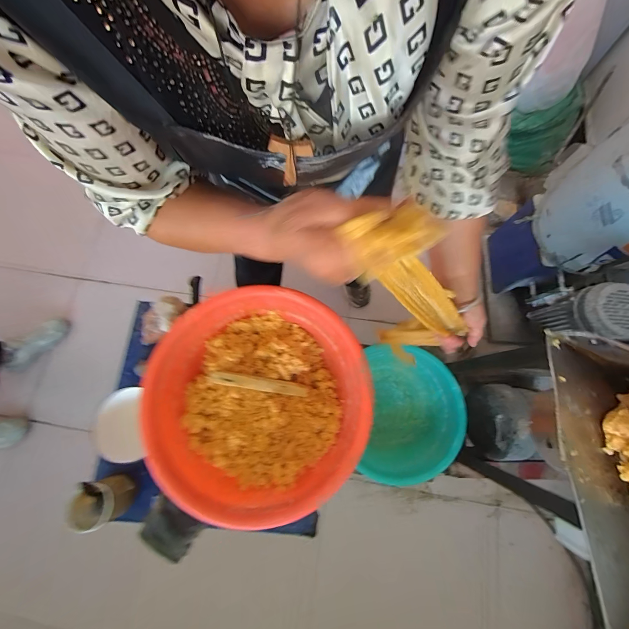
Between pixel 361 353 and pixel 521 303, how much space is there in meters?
0.942

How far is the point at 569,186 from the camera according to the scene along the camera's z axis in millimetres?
810

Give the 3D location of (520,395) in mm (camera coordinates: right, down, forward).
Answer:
(626, 245, 858)

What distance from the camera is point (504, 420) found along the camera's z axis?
820 millimetres

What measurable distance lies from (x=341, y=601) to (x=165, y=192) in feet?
4.621

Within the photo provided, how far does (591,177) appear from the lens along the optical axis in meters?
0.723

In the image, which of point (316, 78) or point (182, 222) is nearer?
point (316, 78)

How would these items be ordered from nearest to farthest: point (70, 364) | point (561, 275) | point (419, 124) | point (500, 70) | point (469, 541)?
point (500, 70)
point (419, 124)
point (561, 275)
point (469, 541)
point (70, 364)

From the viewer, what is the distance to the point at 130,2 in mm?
143

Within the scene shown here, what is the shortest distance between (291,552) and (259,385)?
84.7 centimetres

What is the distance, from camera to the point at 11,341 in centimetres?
110.0

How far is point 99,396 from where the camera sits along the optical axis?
1324 millimetres

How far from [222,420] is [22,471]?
141.6cm

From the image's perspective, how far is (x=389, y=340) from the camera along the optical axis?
63.9 centimetres

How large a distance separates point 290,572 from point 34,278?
170.8cm

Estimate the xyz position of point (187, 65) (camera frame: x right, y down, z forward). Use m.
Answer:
(-0.079, -0.154, 0.174)

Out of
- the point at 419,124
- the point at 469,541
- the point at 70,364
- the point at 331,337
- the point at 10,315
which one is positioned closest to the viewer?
the point at 419,124

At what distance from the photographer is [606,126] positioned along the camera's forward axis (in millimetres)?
1228

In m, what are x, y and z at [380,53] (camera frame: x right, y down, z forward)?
(0.039, -0.154, 0.167)

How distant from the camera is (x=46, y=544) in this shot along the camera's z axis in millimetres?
1316

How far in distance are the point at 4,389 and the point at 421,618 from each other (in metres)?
1.826

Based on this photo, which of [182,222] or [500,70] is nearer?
[500,70]
